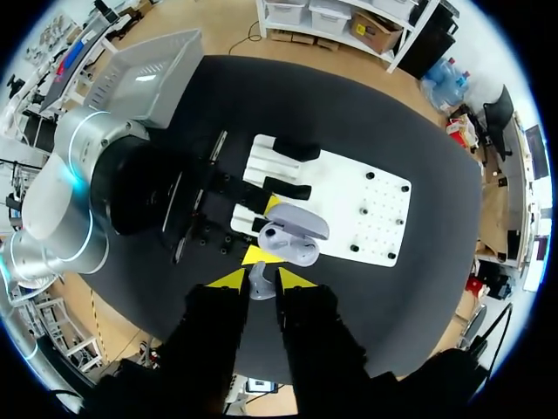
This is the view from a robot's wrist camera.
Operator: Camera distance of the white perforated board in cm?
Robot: 26.7 cm.
